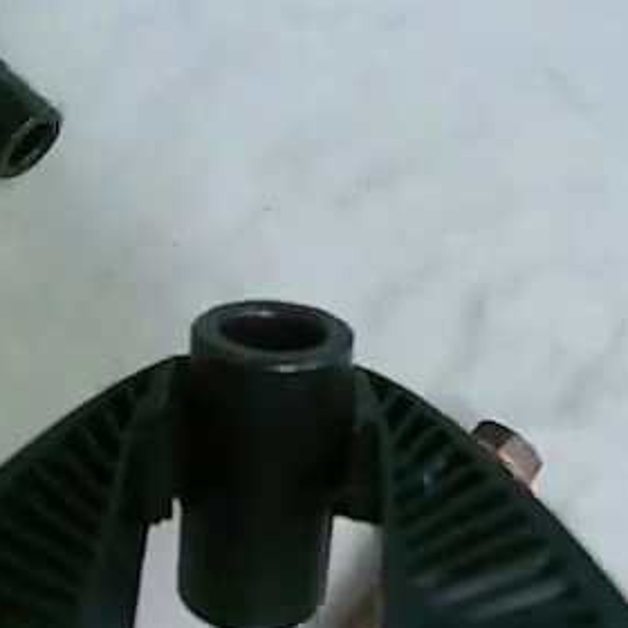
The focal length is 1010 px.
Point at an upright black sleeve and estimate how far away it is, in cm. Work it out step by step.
Location: (263, 460)
Opposite edges: (178, 456), (349, 479)
Size in the image = √((349 − 178)² + (479 − 456)²) = 173 px
Real size ≈ 2.2 cm
Distance = focal length × real size / size in the image = 1010 × 2.2 / 173 = 12.8 cm
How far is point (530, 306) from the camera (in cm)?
22.4
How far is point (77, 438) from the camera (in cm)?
11.6
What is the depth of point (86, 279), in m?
0.210
